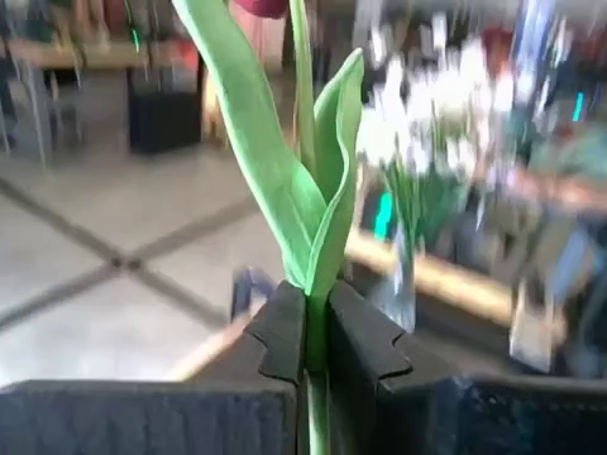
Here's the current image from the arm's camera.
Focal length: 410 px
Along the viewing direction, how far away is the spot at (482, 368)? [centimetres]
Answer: Roughly 56.7 centimetres from the viewpoint.
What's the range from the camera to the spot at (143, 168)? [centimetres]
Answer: The depth is 338.1 centimetres.
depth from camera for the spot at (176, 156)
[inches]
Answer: The camera is 147.3 inches from the spot at (176, 156).
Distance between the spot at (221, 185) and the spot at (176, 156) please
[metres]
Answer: Looks like 0.738 metres.
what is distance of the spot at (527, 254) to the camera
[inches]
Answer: It's roughly 95.0 inches from the lens.
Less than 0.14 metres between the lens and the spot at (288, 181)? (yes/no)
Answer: Yes
